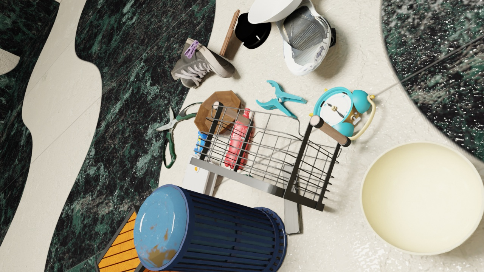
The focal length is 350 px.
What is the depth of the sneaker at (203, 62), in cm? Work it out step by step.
Edge pixels: (185, 42), (233, 74)
Actual size across the line of sight ≈ 15.5 cm
Apparent size = sqrt((233 - 185)^2 + (74 - 42)^2) = 58 px
Distance = focal length * actual size / apparent size = 350 * 15.5 / 58 = 93.5 cm
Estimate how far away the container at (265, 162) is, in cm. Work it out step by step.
Edge pixels: (208, 133), (331, 175)
Actual size across the line of sight ≈ 23.0 cm
Apparent size = sqrt((331 - 208)^2 + (175 - 133)^2) = 130 px
Distance = focal length * actual size / apparent size = 350 * 23.0 / 130 = 61.9 cm
